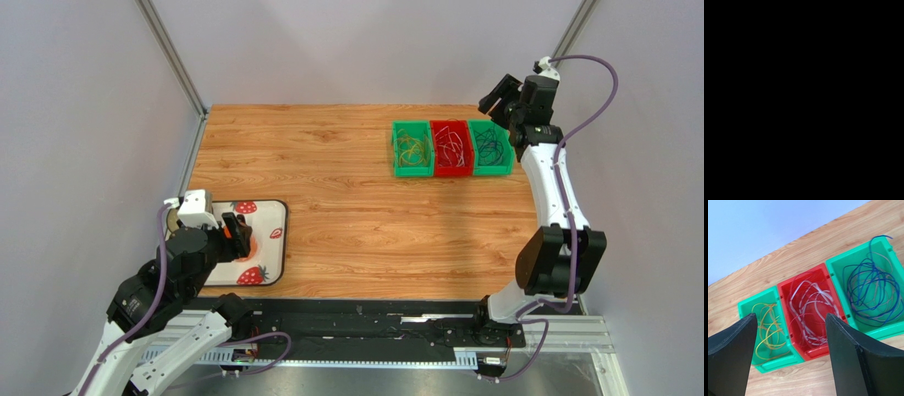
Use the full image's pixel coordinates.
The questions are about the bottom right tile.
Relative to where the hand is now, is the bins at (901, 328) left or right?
right
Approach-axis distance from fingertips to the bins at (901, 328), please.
76 millimeters
